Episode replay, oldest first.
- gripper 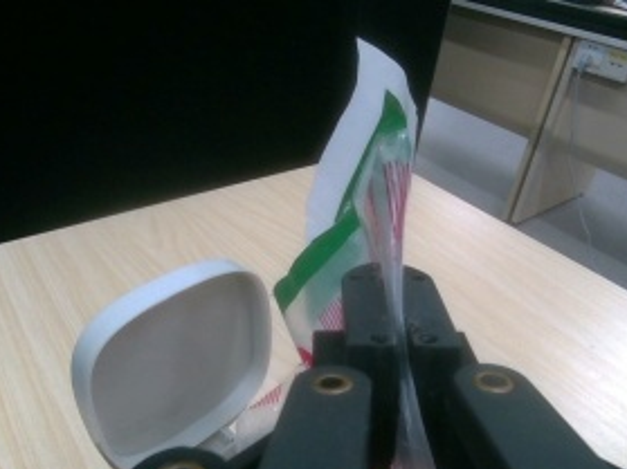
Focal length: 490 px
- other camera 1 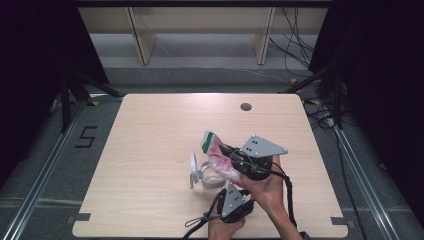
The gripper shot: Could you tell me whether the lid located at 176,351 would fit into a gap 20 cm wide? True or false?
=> true
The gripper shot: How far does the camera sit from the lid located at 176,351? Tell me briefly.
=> It's about 16.9 cm away.
